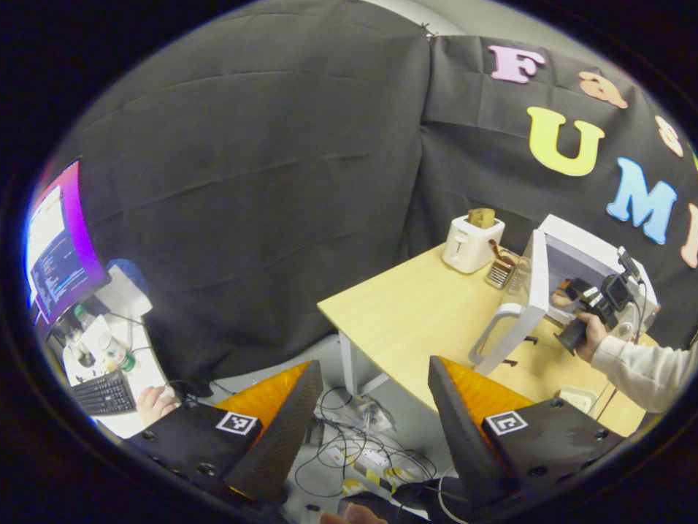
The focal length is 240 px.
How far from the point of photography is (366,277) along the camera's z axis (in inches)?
46.06

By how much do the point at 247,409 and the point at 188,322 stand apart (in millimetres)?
847

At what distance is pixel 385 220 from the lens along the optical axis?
1.066 m

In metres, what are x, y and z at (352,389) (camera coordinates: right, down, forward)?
(-0.001, 0.612, 0.857)

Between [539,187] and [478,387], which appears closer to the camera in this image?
[478,387]

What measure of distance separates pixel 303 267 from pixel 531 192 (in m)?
1.056

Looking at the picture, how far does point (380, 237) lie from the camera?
3.587 ft

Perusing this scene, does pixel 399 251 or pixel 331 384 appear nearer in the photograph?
pixel 331 384

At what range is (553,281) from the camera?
1.526 ft

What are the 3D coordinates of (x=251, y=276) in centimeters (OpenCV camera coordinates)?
(-35.6, 5.8, 79.6)

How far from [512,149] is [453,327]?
0.911 meters

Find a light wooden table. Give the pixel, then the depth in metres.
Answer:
(410,312), 0.576 metres

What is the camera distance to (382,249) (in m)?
1.144

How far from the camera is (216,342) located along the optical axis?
0.805 metres

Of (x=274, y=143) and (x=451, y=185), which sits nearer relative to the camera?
(x=274, y=143)

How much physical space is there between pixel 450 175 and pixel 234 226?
38.49 inches

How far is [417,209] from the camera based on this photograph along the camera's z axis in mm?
1168

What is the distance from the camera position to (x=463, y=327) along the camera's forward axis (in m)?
0.525
